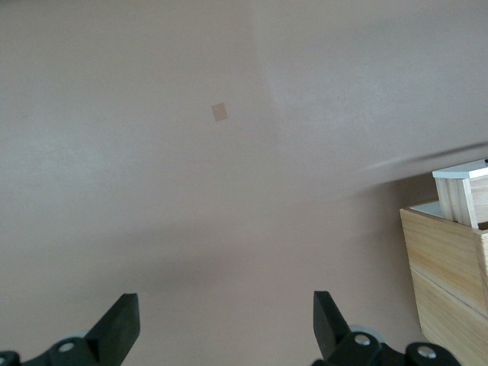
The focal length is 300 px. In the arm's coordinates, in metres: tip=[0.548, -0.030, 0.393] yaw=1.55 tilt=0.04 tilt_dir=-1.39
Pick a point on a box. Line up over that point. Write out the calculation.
Box: at (447, 251)
Going straight down, the gripper lands at: (248, 199)
Gap right in the image ≈ 0.293 m
Gap up in the image ≈ -0.064 m
Image right, in the arm's axes = (cos(yaw), sin(yaw)) = (cos(1.55), sin(1.55)) = (0.021, 1.000)
Image up, in the arm's axes = (-sin(yaw), cos(yaw)) = (-1.000, 0.021)
Move = gap right × image right + gap up × image up = 0.293 × (0.021, 1.000) + (-0.064) × (-1.000, 0.021) = (0.070, 0.292) m
Goal = tip + move = (0.548, -0.030) + (0.070, 0.292) = (0.618, 0.262) m
Length of the move = √(0.070² + 0.292²) = 0.300 m
Lined up before moving (within 0.02 m)? 0.300 ≥ 0.02, so no
